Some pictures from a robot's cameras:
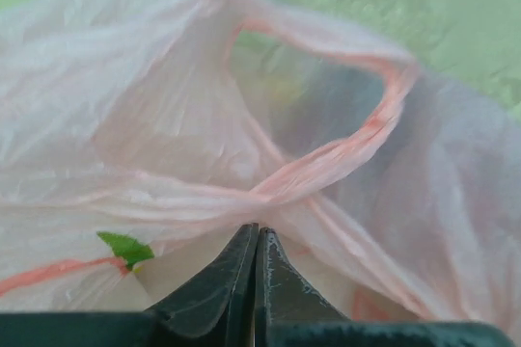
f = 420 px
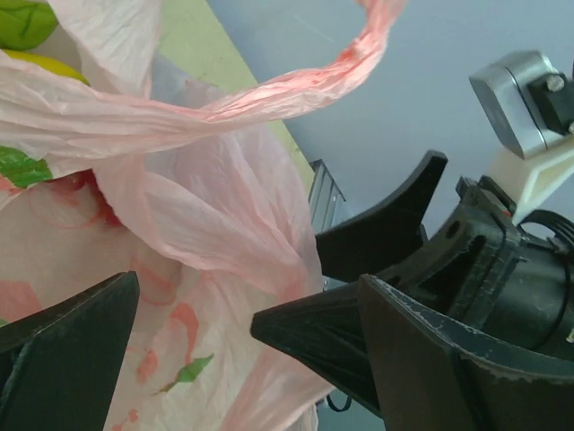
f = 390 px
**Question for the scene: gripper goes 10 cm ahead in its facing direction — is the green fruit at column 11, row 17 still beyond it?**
yes

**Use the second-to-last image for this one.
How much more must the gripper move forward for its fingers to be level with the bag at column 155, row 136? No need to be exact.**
11 cm

